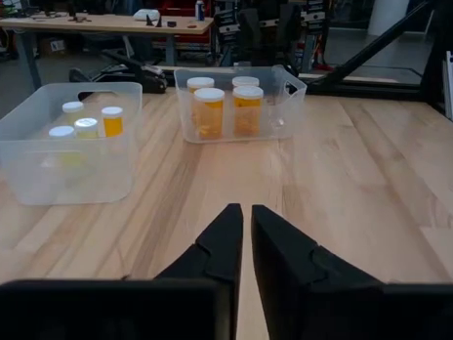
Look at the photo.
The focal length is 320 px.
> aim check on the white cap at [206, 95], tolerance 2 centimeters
No
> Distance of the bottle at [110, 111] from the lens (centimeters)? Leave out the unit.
41.6
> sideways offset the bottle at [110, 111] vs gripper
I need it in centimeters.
left: 15.9
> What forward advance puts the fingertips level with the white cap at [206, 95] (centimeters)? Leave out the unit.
37.9
